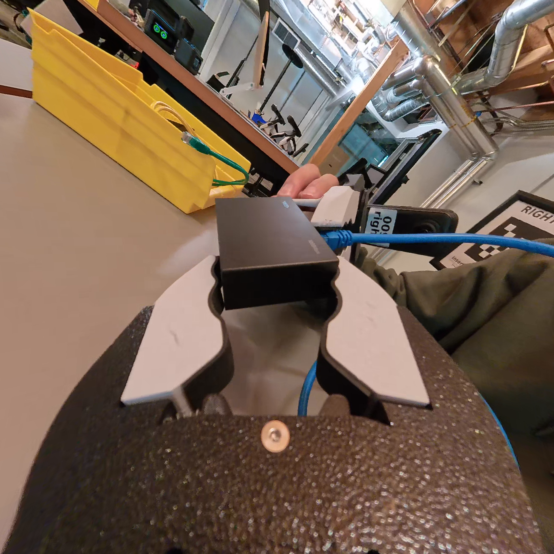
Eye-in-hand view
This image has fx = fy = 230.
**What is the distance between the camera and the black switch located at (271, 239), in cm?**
Depth: 11.6 cm.

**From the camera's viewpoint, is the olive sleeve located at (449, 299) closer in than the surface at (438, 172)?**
yep

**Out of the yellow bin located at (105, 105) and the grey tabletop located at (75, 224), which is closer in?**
The grey tabletop sits closer.

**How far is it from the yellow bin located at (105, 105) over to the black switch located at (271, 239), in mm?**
Close to 383 mm.

